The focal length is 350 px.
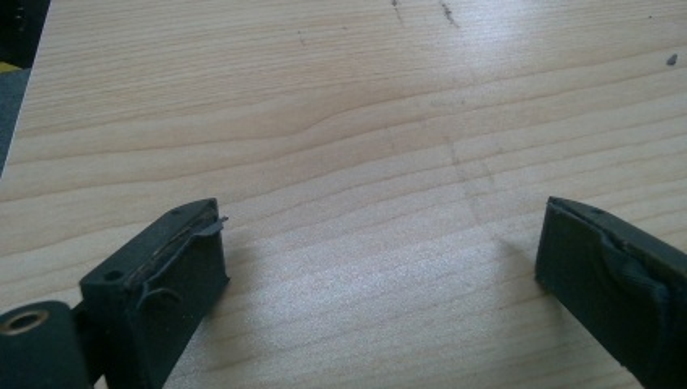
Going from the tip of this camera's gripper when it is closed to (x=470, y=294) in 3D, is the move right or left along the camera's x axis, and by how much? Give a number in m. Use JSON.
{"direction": "right", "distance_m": 0.026}

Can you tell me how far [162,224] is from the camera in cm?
7.4

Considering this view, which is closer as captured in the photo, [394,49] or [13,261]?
[13,261]

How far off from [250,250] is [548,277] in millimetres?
81

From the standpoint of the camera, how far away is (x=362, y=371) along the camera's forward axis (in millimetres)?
89

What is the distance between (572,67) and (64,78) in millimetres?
198

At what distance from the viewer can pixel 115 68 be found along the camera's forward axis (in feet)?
0.451

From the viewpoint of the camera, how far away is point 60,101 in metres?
0.130

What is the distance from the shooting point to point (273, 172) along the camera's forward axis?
0.115 m

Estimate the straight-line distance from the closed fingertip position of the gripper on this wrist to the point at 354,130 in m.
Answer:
0.032

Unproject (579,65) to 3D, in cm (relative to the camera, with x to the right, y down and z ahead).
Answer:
(9.2, -5.0, 13.6)

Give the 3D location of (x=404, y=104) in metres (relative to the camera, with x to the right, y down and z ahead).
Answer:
(0.022, -0.033, 0.128)

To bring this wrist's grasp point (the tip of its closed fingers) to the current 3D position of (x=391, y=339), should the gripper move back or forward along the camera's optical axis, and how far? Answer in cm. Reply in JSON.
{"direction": "back", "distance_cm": 2.1}

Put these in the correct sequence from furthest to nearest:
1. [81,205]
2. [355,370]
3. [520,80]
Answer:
[520,80] → [81,205] → [355,370]

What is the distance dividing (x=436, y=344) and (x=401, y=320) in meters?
0.011

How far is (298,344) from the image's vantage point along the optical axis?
0.301 feet

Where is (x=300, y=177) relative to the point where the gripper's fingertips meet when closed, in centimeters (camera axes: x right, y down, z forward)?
(-2.4, -1.3, 0.1)

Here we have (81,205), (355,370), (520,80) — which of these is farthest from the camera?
(520,80)

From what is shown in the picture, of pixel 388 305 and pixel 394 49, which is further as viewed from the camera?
pixel 394 49

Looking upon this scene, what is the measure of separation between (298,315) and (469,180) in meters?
0.067

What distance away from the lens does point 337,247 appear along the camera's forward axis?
0.340 feet

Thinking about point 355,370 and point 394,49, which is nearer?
point 355,370

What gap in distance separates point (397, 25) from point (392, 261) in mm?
102

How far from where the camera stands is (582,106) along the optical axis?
0.417 ft

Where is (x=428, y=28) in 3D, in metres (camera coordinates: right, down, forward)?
(0.035, -0.070, 0.147)

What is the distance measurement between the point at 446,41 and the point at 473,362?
119 mm

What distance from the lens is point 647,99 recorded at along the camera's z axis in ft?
0.420
